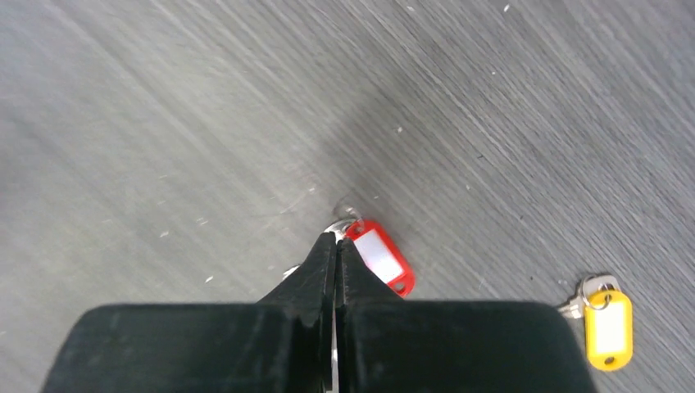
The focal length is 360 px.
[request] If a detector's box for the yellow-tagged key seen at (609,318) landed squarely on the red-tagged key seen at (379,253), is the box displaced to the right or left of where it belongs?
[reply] left
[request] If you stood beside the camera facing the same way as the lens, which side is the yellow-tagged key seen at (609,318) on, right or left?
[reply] right
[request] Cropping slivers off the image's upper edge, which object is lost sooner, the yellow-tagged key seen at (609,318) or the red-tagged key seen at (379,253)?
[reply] the red-tagged key
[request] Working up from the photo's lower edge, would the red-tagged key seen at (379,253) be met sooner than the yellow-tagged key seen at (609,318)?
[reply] no
